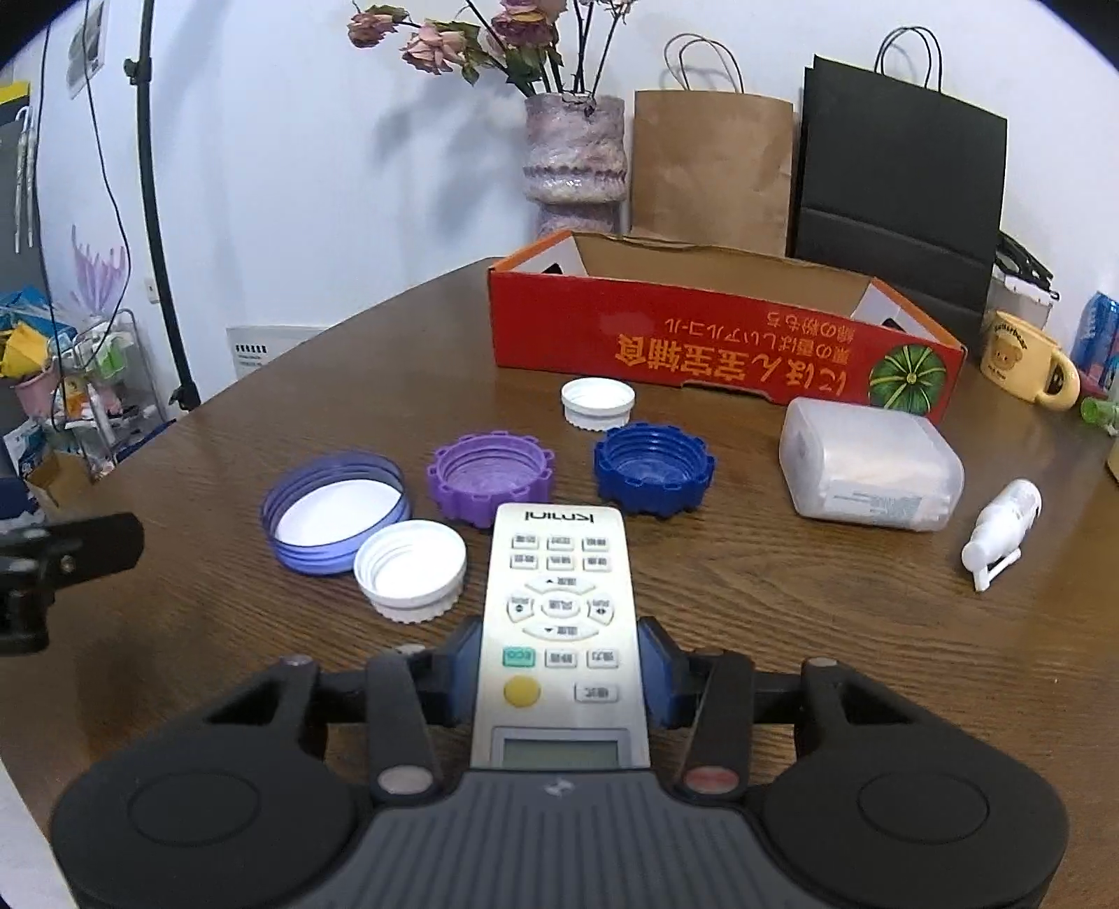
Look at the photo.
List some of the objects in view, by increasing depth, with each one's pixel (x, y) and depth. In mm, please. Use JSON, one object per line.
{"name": "white plastic cap", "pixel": [412, 571], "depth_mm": 176}
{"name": "white plastic cap", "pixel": [976, 556], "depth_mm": 178}
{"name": "purple plastic lid", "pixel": [337, 556], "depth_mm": 187}
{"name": "clear plastic container", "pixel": [842, 462], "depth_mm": 201}
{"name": "blue plastic lid", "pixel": [315, 520], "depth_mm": 213}
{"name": "purple plastic lid", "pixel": [468, 479], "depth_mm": 216}
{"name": "blue plastic lid", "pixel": [662, 471], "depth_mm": 229}
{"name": "white plastic cap", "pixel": [592, 404], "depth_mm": 274}
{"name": "red cardboard box", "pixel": [781, 331], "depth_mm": 285}
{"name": "black paper bag", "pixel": [899, 182], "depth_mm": 399}
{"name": "brown paper bag", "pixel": [714, 168], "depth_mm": 507}
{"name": "flower vase", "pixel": [575, 169], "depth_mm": 515}

